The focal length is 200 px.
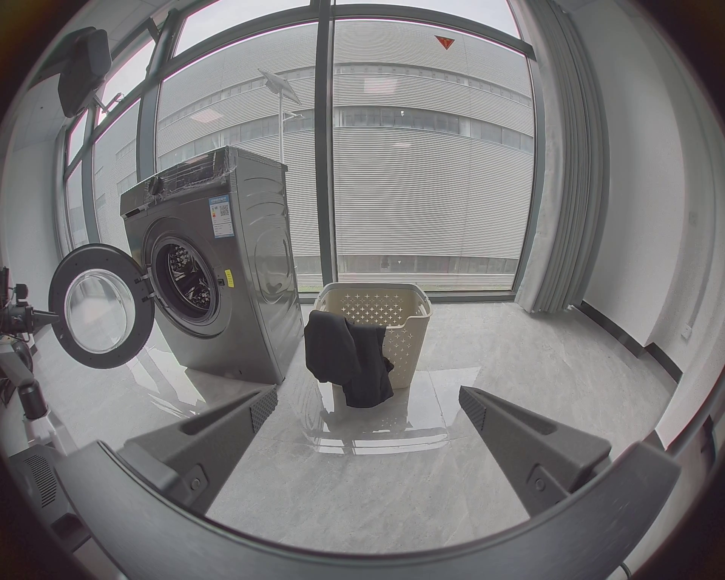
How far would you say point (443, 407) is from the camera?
0.623 meters

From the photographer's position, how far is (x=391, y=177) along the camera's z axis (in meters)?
1.082

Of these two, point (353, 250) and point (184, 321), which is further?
point (353, 250)

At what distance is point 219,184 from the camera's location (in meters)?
0.389

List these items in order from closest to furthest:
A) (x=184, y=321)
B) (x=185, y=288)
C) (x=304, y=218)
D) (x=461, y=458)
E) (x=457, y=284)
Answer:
1. (x=461, y=458)
2. (x=184, y=321)
3. (x=185, y=288)
4. (x=304, y=218)
5. (x=457, y=284)

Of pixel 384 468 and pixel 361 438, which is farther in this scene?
pixel 361 438

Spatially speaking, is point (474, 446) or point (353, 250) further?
point (353, 250)

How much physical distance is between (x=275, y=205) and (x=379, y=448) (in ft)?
2.972

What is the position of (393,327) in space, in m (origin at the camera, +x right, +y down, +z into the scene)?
(0.093, 0.113, 0.574)

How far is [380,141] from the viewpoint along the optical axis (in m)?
0.985

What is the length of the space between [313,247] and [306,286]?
0.961 feet

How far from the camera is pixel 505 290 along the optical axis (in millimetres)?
1411

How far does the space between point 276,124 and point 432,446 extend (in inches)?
66.71

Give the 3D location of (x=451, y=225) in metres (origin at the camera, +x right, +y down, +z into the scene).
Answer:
(0.592, -0.429, 1.211)

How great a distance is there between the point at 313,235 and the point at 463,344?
42.81 inches

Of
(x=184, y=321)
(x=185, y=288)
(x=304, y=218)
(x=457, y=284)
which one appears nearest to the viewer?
(x=184, y=321)

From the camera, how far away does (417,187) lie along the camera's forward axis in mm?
1108

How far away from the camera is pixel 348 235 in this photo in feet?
4.043

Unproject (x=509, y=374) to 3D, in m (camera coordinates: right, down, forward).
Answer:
(0.670, 0.391, 0.721)

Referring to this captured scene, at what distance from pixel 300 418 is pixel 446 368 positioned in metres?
0.641

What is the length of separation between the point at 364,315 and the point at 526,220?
1.441 metres

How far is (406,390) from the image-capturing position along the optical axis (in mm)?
709

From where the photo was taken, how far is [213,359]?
2.177 feet
